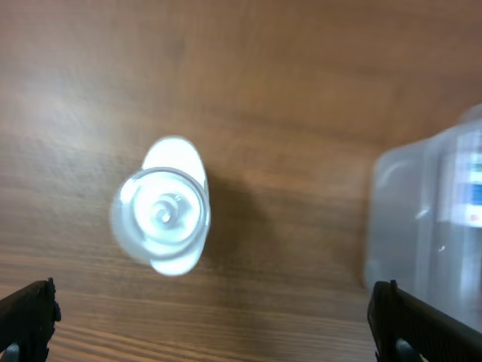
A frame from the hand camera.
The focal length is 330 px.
<question>camera fixed. does the container @ (445, 255) move left or right to get centred horizontally?</question>
<answer>Left</answer>
<question>For the container @ (445, 255) to end up at the small white bottle @ (161, 214), does it shift right or left?</question>
<answer>Left</answer>
<question>Is the small white bottle @ (161, 214) farther from the camera than the container @ (445, 255)? Answer farther if so, closer if not.</question>
<answer>Closer</answer>
